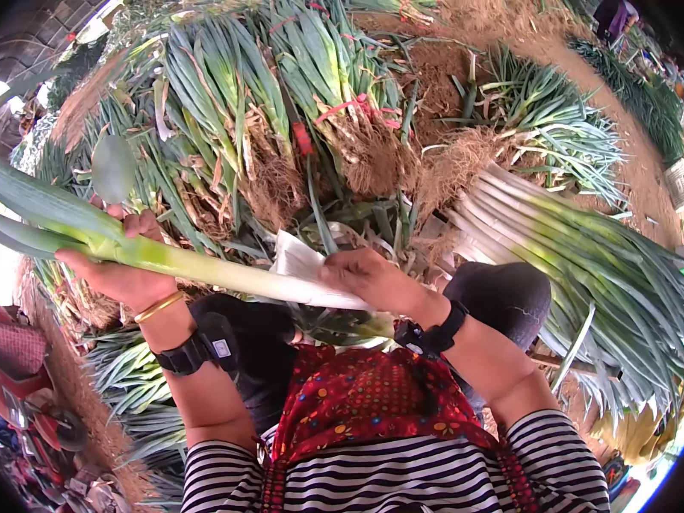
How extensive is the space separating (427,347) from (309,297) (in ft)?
0.568

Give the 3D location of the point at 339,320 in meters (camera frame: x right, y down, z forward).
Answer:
(-0.008, 0.183, 0.737)

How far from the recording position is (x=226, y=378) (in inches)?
11.04

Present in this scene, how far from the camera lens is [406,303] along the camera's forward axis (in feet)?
0.938

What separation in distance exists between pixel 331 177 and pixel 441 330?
0.594 m

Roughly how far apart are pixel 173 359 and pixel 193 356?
2.4 centimetres

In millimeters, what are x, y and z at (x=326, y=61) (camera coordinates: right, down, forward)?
(-42, -577, 621)

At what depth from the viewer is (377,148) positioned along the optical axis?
0.707 meters

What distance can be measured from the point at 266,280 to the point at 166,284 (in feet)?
0.348

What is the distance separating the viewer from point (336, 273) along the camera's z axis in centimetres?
28.1

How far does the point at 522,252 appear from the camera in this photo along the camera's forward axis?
18.13 inches

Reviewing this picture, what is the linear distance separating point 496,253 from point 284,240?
0.451m

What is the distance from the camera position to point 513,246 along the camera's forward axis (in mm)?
473

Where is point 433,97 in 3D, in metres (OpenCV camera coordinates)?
(0.415, -0.707, 0.964)

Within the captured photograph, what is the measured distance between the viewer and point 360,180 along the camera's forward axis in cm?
73.0

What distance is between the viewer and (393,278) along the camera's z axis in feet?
0.918

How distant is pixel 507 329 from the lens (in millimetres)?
343

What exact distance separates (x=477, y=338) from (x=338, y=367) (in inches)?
10.80
